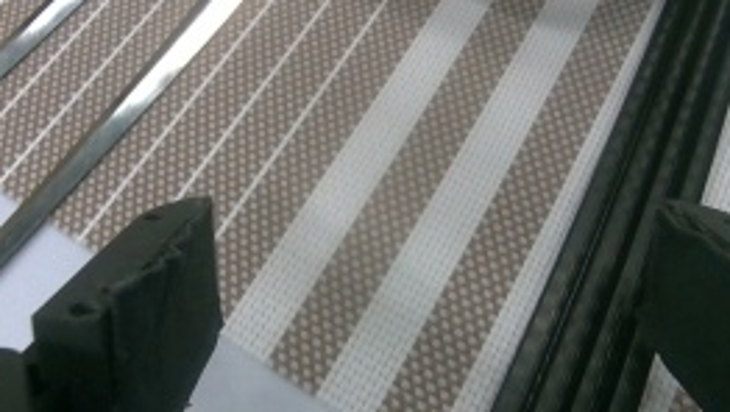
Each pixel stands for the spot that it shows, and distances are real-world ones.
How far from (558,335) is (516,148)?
0.041m

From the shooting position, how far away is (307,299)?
12.1cm

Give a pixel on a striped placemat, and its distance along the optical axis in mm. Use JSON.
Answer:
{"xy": [371, 135], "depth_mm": 134}

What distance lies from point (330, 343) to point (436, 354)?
0.066ft

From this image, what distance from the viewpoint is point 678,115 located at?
127 mm

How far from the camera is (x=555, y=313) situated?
0.112 meters

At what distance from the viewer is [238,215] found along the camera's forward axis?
12.9cm

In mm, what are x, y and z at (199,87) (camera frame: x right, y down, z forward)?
(-39, -28, 142)

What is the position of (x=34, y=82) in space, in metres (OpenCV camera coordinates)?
(-0.080, -0.030, 0.146)

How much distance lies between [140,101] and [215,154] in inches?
0.95

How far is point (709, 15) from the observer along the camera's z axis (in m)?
0.136

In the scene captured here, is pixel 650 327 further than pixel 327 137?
No

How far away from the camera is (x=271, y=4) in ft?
0.494

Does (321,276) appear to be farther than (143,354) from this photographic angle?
Yes

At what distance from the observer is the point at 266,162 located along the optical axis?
5.24 inches

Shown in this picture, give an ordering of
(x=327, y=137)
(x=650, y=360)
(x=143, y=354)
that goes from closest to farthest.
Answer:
1. (x=143, y=354)
2. (x=650, y=360)
3. (x=327, y=137)

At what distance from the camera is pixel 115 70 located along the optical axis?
14.6 cm
